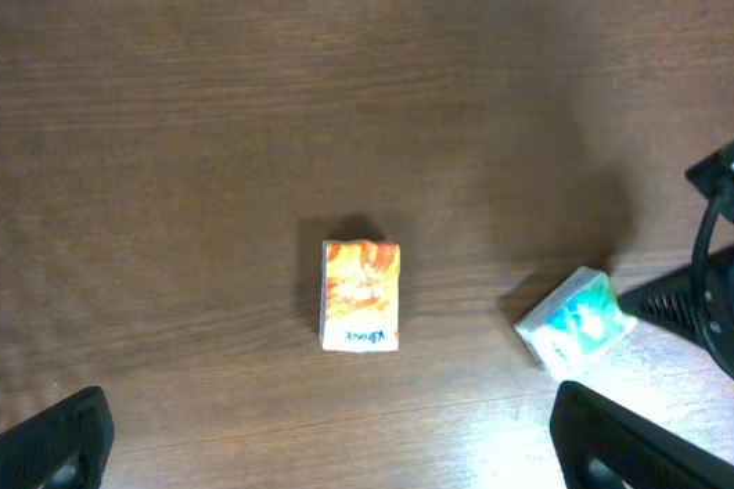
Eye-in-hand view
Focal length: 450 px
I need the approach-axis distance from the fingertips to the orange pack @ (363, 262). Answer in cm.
That'd be 20.1 cm.
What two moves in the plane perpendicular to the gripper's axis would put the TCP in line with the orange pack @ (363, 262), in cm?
Go 1.9 cm right and 7.0 cm down.
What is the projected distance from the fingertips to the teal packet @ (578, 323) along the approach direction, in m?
0.203 m along the approach axis.
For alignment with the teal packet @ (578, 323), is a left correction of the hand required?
No
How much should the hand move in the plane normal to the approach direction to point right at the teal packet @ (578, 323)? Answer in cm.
You'd move 17.9 cm right and 12.1 cm down.
